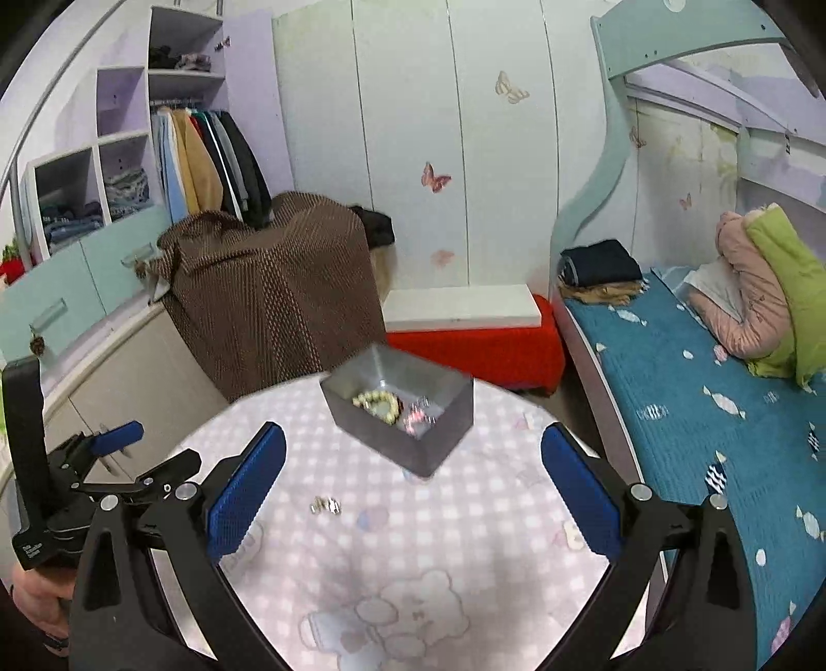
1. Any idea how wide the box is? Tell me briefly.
Roughly 11.2 centimeters.
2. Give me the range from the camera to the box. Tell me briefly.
40.9 centimeters from the camera.
